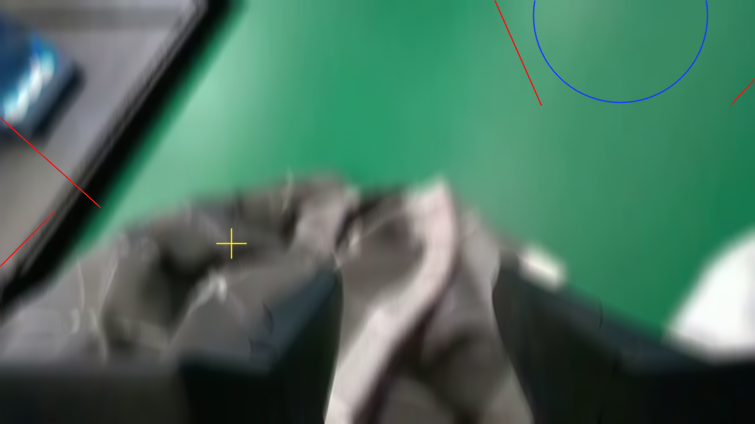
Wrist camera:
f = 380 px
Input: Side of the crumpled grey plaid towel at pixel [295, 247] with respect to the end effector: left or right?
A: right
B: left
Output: B: left
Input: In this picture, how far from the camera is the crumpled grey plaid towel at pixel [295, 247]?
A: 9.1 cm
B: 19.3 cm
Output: B: 19.3 cm
